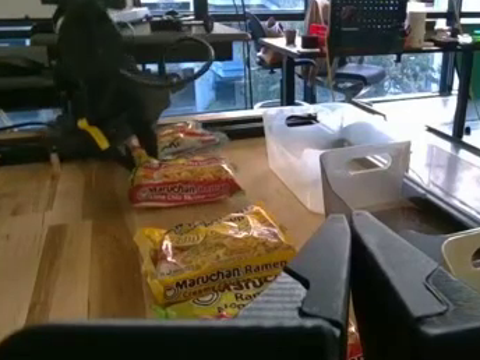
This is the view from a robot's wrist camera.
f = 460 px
Prompt: Roughly how long would you say the yellow packet seen at <201, 256> is?
Response: 12.0 cm

Prompt: Need depth of the yellow packet seen at <201, 256> from the camera.
Response: 38.5 cm

